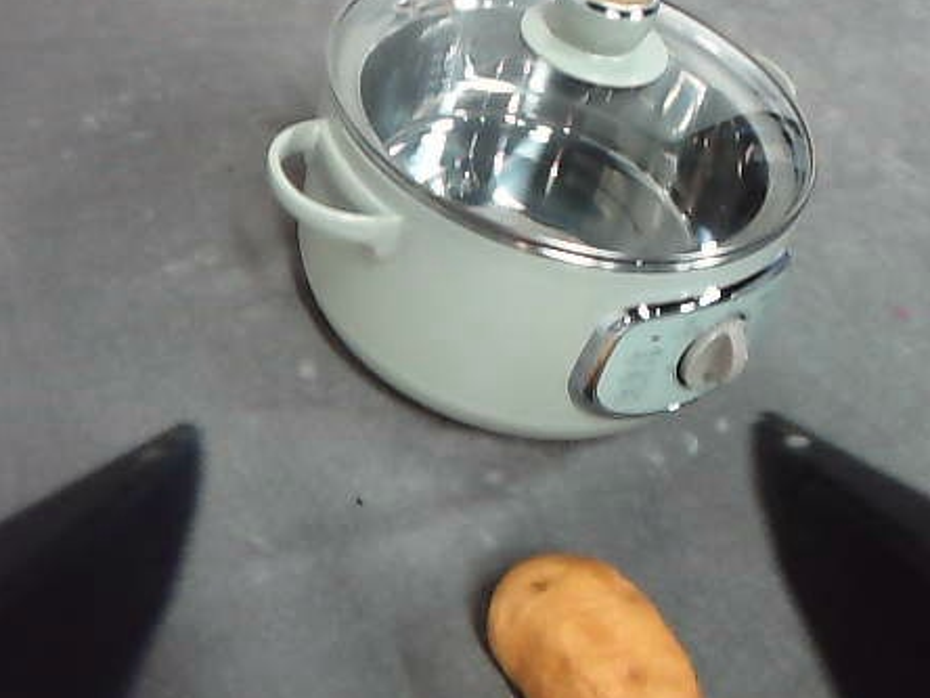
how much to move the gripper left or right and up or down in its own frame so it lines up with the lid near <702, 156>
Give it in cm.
12.6cm right, 6.1cm down

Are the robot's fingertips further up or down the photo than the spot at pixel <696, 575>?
Up

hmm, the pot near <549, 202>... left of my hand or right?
Right

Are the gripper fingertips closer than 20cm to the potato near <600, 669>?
No

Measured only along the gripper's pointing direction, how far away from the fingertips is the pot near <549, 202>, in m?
0.430m

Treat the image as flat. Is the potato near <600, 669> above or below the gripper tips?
Below

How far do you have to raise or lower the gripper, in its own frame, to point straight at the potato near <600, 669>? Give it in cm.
19.0cm down

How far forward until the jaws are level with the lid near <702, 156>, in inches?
15.9in

